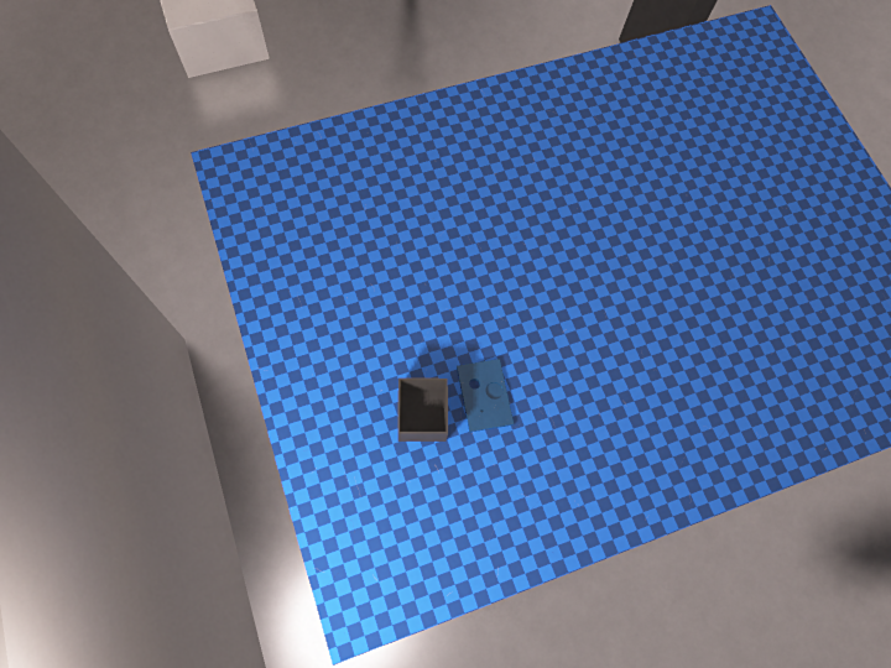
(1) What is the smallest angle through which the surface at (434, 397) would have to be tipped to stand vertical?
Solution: 90°
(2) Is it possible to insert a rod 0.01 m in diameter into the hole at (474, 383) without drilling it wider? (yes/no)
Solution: Yes
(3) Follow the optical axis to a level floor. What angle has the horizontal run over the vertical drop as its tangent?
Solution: 21°
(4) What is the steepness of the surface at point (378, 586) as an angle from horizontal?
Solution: 0°
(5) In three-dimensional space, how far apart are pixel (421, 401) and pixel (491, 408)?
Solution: 0.12 m
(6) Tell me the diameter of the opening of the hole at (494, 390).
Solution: 0.03 m
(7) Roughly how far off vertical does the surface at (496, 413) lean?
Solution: 90°
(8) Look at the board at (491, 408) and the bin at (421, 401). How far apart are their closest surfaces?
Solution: 0.03 m
